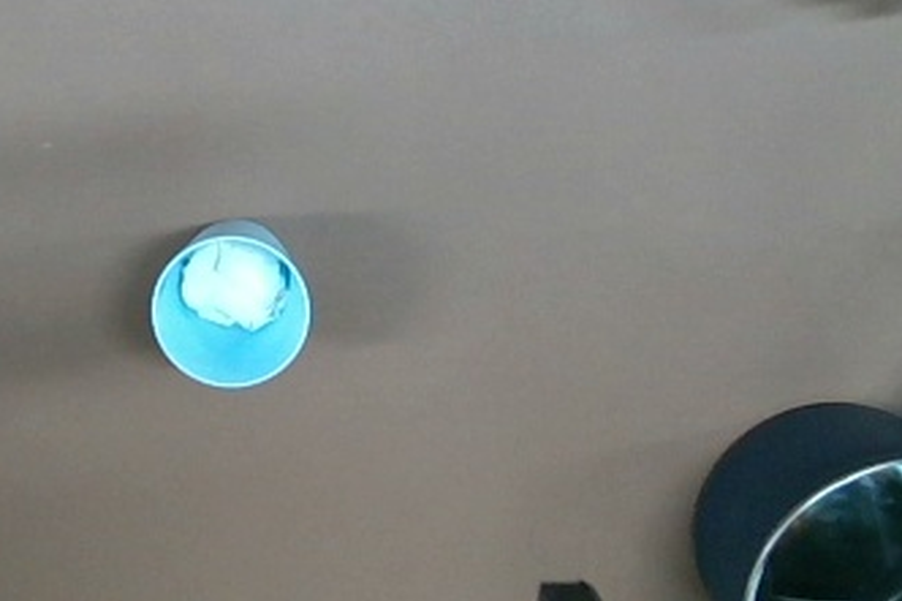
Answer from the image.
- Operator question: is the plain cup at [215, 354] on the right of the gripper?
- No
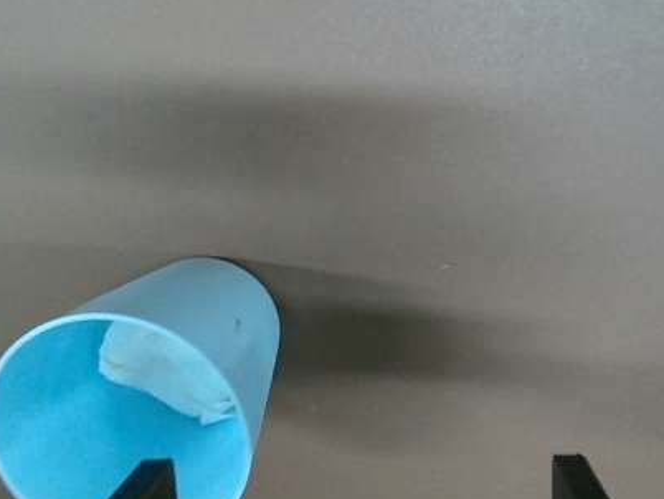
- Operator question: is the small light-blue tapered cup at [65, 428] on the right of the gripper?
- No
